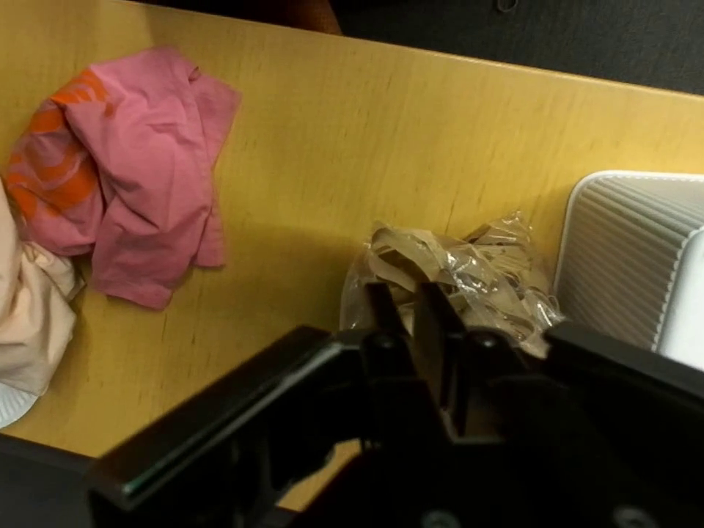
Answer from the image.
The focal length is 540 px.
Q1. The spot at (248, 139) — depth?
A1. ~458 mm

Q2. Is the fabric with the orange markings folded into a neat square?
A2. No, it's crumpled

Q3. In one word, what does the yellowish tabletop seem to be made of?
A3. Wood

Q4. I'd like the distance from the camera to the pink cloth near (152, 169).
A4. ~426 mm

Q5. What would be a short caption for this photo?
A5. Gripper above a cluttered table

Q6. How far away from the viewer does the point near (468, 274) sit?
A6. ~314 mm

